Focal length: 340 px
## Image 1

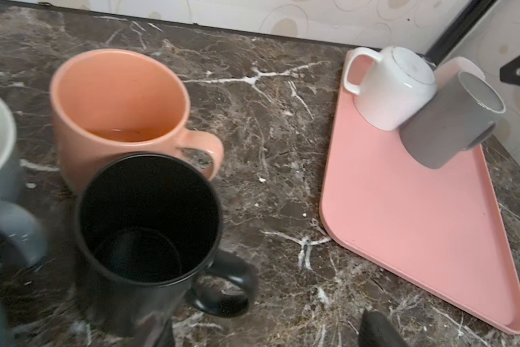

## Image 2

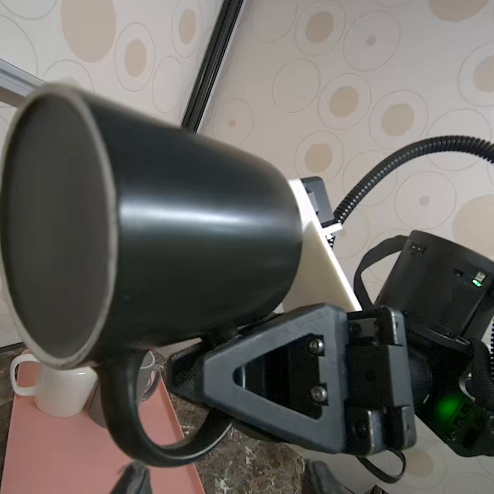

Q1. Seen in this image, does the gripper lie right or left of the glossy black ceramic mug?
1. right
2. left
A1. 1

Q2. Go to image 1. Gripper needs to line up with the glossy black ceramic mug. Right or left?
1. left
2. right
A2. 1

